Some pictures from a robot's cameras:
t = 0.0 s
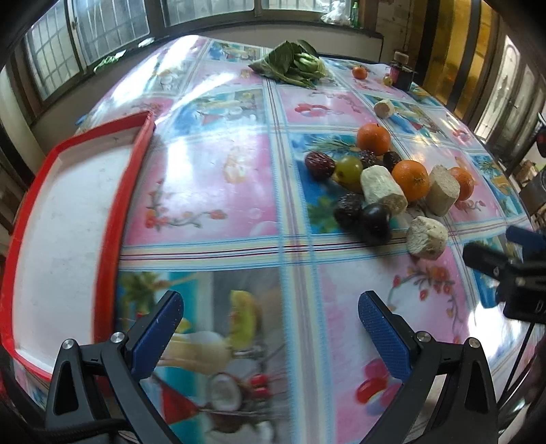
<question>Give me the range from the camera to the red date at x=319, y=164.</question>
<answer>around 15.7 cm</answer>
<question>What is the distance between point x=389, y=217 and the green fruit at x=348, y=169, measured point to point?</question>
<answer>around 5.4 cm</answer>
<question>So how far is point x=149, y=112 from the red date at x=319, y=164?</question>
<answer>around 21.7 cm</answer>
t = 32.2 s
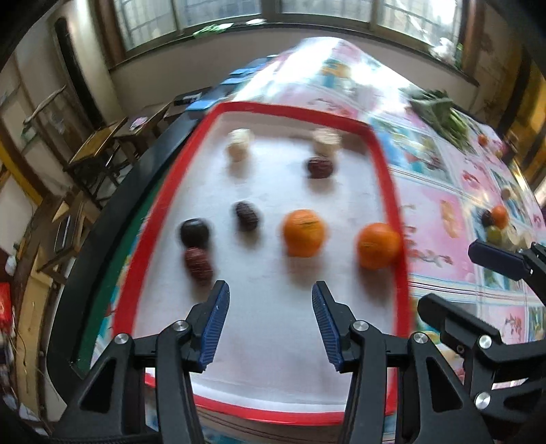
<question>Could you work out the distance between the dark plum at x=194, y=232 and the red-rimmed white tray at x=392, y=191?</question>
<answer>around 17.5 cm</answer>
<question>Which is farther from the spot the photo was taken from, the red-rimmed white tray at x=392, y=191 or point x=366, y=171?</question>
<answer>point x=366, y=171</answer>
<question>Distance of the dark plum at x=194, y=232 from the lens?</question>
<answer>around 15.2 cm</answer>
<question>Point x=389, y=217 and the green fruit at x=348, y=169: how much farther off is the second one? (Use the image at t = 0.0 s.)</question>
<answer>around 3.3 cm</answer>
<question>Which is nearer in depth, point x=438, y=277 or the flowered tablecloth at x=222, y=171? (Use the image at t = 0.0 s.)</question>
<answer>point x=438, y=277</answer>
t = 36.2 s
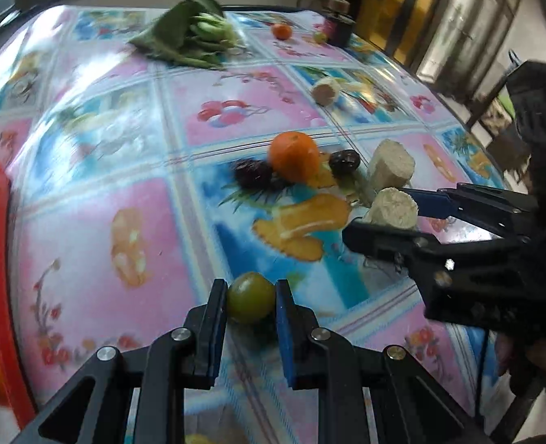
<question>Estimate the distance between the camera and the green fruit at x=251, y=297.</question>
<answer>around 10.7 cm</answer>
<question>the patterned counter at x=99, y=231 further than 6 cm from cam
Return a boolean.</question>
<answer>true</answer>
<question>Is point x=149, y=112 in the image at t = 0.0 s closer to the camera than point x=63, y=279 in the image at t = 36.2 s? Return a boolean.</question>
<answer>false</answer>
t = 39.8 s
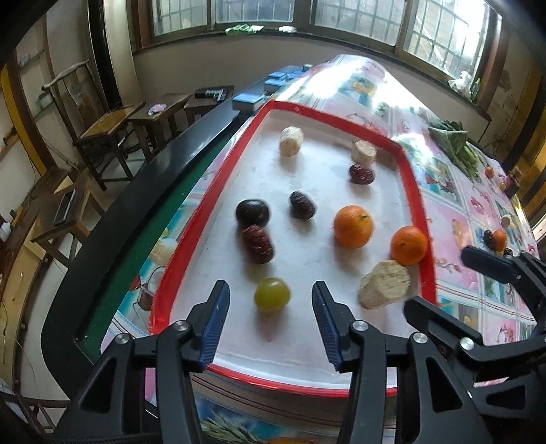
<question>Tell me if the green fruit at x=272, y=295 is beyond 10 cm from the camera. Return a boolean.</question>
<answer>true</answer>
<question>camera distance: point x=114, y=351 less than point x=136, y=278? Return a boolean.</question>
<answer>true</answer>
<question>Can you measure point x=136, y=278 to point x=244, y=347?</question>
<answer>around 11.1 cm</answer>
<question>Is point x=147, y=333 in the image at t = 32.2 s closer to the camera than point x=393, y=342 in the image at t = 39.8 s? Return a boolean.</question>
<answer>false</answer>
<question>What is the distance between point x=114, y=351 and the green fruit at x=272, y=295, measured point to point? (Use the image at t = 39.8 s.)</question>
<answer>around 10.0 cm</answer>
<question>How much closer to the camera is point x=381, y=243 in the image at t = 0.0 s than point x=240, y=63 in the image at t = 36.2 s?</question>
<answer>12.8 cm</answer>
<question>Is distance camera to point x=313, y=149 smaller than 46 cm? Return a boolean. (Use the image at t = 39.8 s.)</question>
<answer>true</answer>
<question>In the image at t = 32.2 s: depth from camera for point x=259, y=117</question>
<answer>around 23.9 cm</answer>
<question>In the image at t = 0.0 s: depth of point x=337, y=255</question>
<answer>around 13.5 cm</answer>
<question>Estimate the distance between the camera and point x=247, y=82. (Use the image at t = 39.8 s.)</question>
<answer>around 115.0 cm</answer>
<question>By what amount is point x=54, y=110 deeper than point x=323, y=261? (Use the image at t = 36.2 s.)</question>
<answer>around 2.3 cm</answer>
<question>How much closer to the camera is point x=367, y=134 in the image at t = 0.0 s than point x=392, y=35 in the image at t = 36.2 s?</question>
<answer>80.0 cm</answer>
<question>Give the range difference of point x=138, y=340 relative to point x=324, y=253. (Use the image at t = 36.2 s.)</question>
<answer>around -4.6 cm</answer>
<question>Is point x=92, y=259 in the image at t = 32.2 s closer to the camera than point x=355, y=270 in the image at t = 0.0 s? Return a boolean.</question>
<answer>false</answer>
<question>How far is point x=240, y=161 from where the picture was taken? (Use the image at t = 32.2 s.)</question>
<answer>around 21.4 cm</answer>
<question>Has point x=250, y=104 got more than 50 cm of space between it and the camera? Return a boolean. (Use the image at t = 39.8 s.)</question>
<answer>false</answer>
